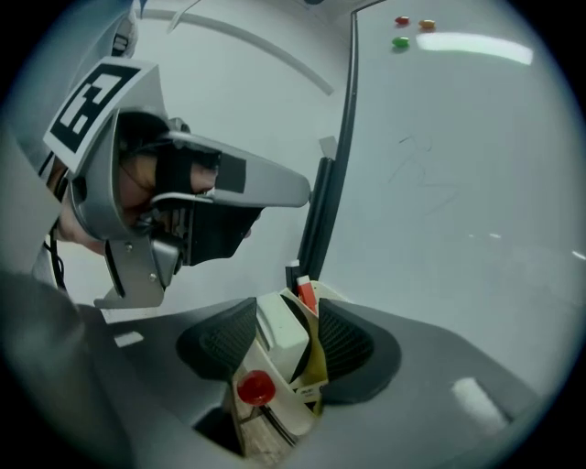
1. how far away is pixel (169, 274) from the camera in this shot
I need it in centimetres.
Pixel (169, 274) has a depth from the camera of 8.2 centimetres.
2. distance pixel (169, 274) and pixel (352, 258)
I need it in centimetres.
The distance of pixel (169, 274) from pixel (352, 258) is about 17.5 centimetres.
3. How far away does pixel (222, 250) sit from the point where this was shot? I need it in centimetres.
In camera coordinates, pixel (222, 250) has a depth of 13.0 centimetres.
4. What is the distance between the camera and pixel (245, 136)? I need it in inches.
Pixel (245, 136) appears at a camera distance of 25.0 inches.
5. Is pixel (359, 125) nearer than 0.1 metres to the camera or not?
no
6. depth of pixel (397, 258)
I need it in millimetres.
From the viewpoint of this photo, pixel (397, 258) is 112 millimetres away.
